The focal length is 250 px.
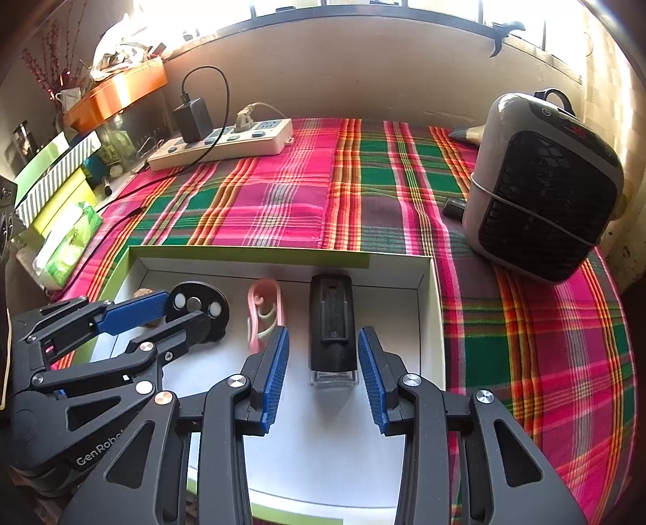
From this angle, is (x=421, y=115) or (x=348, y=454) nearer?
(x=348, y=454)

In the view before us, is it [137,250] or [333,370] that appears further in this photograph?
[137,250]

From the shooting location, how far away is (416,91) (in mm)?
340

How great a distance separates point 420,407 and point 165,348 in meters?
0.113

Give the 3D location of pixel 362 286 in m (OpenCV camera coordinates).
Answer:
(0.028, 0.011, 0.168)

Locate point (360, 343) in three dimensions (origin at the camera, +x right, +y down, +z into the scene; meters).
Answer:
(0.019, 0.034, 0.114)

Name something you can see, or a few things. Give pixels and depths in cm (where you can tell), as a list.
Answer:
- black round disc (201, 305): 15.0 cm
- green tissue pack (67, 242)
- white power strip (222, 143): 29.9 cm
- grey fan heater (543, 194)
- pink clip (265, 313): 14.8 cm

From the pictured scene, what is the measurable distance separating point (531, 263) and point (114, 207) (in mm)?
534

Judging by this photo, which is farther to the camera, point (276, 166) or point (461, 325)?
point (276, 166)

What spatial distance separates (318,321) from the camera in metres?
0.134

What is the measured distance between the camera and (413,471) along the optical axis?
0.137ft

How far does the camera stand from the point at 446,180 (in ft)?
0.795

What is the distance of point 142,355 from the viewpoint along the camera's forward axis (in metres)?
0.085

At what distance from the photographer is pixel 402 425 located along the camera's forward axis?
0.065 meters

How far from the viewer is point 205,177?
29.2 centimetres

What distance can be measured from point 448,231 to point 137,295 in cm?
25.7

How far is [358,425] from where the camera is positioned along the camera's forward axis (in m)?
0.118

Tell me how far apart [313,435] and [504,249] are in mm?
179
